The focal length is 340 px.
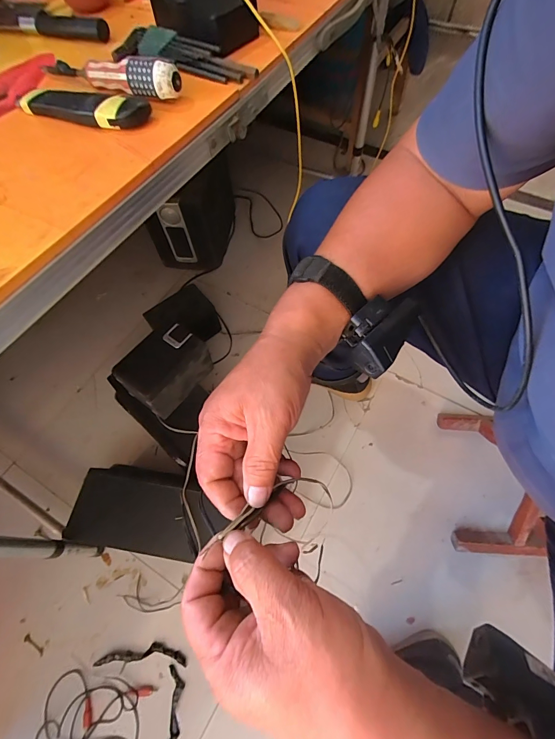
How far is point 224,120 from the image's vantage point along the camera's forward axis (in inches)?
15.05

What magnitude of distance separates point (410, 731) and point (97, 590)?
646 mm

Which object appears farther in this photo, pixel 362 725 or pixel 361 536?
pixel 361 536

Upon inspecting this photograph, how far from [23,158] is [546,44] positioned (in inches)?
16.12

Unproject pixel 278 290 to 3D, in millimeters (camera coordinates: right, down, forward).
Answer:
(2, -230, 1004)

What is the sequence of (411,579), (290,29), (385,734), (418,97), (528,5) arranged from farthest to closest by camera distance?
(418,97), (411,579), (290,29), (528,5), (385,734)

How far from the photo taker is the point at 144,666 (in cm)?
56.8

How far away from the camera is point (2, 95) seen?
0.389m

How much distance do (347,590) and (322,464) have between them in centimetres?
22.3

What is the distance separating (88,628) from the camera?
23.24 inches

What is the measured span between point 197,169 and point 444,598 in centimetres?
78.0

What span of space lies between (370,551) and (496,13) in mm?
711

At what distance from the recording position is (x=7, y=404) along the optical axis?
0.772 metres

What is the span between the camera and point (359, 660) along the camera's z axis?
164mm

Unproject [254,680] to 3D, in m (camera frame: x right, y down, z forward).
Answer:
(-0.011, 0.146, 0.161)

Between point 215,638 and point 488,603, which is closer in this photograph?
point 215,638

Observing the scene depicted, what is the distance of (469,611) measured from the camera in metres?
0.607

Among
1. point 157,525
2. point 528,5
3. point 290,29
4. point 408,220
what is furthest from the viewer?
point 157,525

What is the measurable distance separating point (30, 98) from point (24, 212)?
16.3cm

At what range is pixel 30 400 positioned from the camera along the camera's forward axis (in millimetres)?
791

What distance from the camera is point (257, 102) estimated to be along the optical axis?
1.376 feet

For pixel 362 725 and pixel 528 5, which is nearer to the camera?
pixel 362 725

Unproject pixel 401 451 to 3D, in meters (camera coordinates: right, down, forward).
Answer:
(0.262, 0.175, 0.727)
